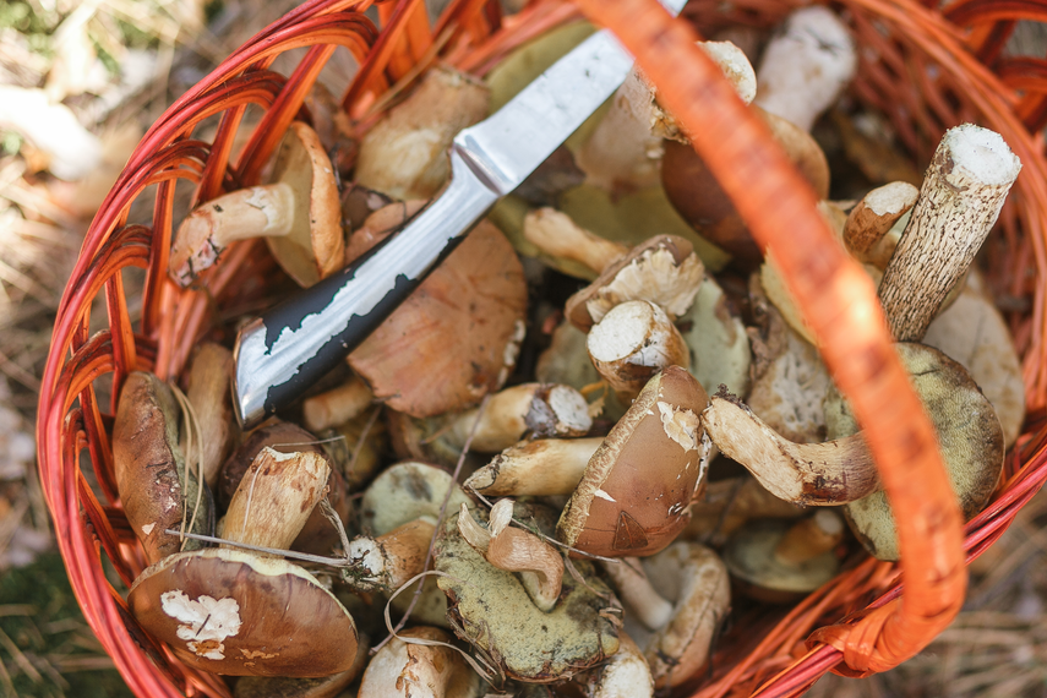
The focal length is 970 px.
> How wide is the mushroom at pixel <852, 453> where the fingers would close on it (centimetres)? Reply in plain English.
Around 7.0 cm across.
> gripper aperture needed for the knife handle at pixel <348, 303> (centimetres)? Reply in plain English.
My estimate is 2.4 cm.
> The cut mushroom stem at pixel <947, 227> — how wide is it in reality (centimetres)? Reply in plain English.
Around 2.4 cm, I'd say.
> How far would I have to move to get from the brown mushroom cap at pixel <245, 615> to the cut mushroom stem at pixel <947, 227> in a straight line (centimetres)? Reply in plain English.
Roughly 24.7 cm in a straight line.
